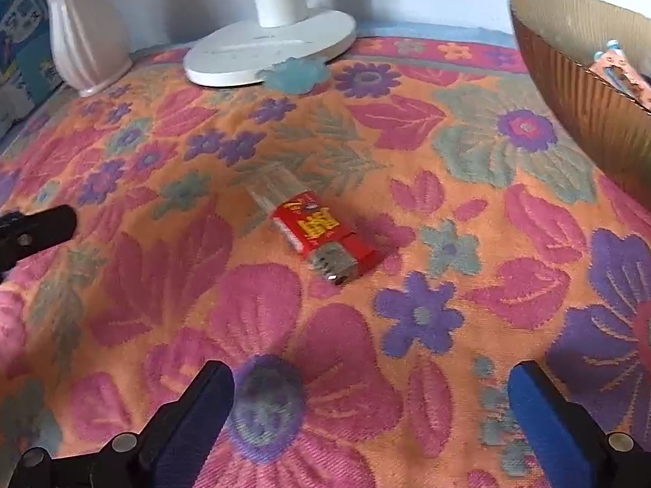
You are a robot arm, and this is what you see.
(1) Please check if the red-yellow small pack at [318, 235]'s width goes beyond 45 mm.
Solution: no
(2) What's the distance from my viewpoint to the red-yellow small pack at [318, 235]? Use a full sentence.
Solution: The red-yellow small pack at [318, 235] lies at roughly 14.4 cm from the camera.
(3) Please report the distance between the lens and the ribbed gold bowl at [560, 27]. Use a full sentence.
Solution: Seen from the camera, the ribbed gold bowl at [560, 27] lies at a depth of 21.0 cm.
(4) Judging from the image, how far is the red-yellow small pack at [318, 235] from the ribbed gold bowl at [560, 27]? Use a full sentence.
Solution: Between the red-yellow small pack at [318, 235] and the ribbed gold bowl at [560, 27], the distance is 24.6 cm.
